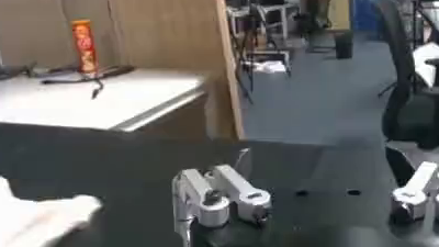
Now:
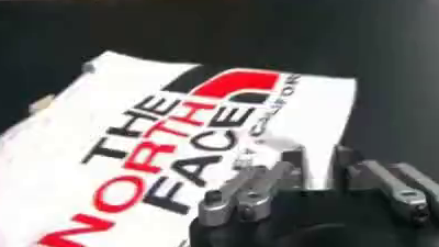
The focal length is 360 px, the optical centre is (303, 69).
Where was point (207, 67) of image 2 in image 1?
hidden
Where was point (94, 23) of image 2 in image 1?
[111, 162]
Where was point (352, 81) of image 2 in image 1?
out of view
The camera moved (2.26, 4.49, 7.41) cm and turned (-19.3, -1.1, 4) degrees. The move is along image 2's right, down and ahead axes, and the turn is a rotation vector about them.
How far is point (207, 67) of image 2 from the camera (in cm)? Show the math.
In image 1: hidden, so can't triangulate
Depth ≈ 40.0 cm
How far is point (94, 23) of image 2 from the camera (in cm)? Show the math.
In image 1: (111, 162)
Lens distortion: small
Without the rotation = (111, 162) rotated by (19.3, 1.1, -4) degrees = (129, 51)
Shift in x = 129 − 94 = 35 px
Pixels from centre = 129 − 303 = -174 px
Depth = (focal length × move right − pixels from centre × move ahead) / shift = (360 × 2.26 − (-174) × 7.41) / 35 = (813.6 − (-1289.34)) / 35 = 2102.94 / 35 = 60.1 cm
